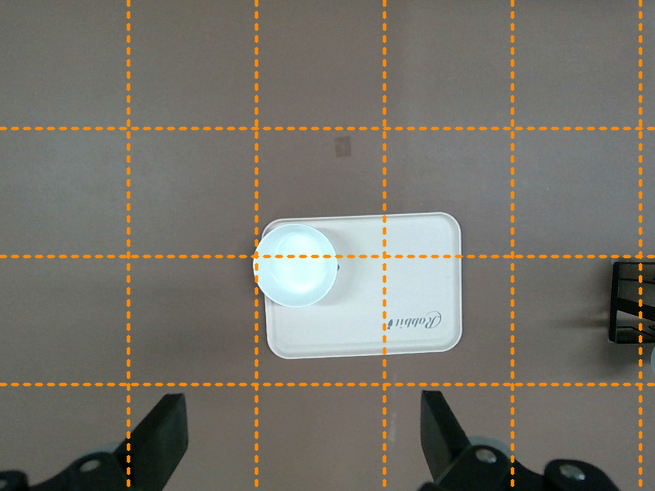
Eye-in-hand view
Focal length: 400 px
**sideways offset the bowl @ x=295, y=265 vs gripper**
1.7 in to the left.

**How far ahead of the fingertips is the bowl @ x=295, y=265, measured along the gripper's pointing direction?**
17.1 in.

